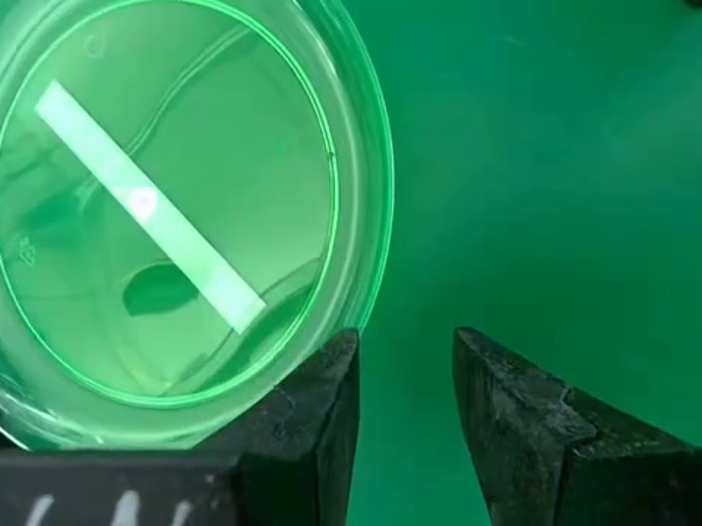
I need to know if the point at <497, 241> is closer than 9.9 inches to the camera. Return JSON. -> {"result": true}
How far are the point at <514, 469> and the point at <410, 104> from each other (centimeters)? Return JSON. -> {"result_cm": 8.3}
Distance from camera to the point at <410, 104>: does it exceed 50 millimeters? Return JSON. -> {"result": true}
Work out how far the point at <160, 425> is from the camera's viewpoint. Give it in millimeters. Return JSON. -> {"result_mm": 140}
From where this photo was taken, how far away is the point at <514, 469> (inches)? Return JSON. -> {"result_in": 2.8}
